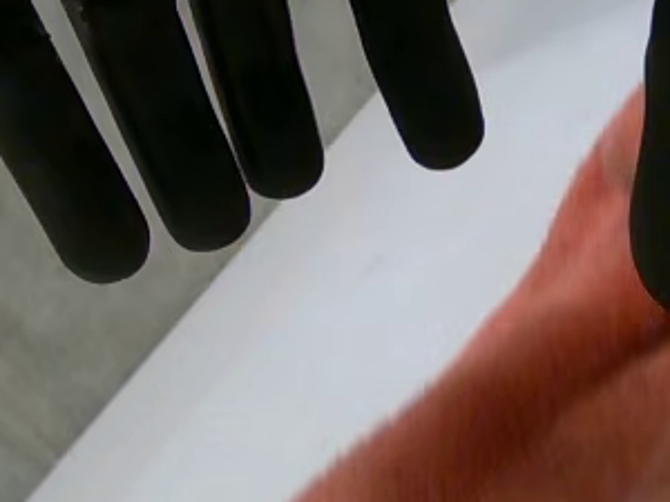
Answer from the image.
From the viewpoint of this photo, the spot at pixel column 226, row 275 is 64 cm away.
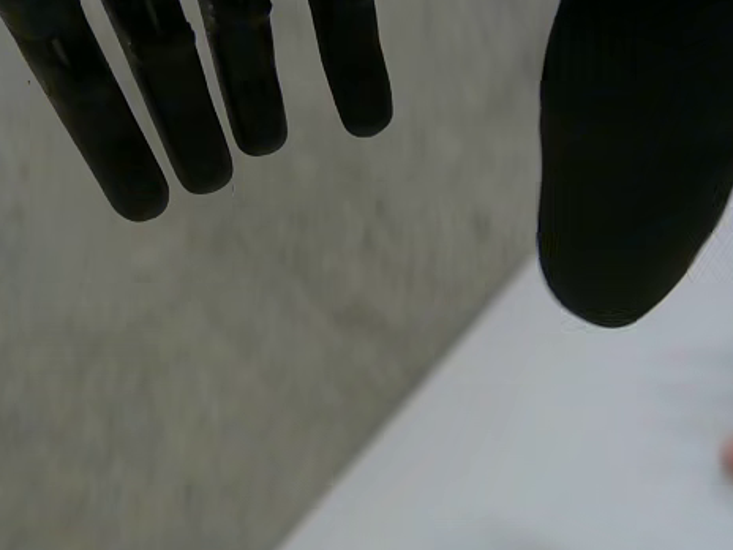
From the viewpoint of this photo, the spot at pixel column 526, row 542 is 37 cm away.
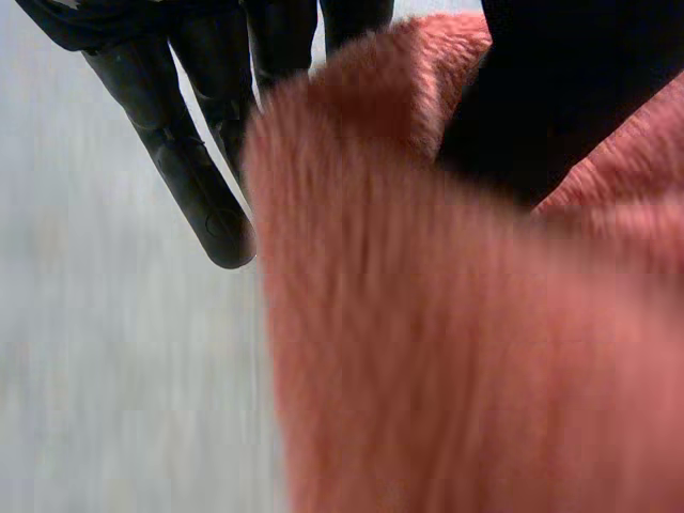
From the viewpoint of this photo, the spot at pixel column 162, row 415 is 49 cm away.
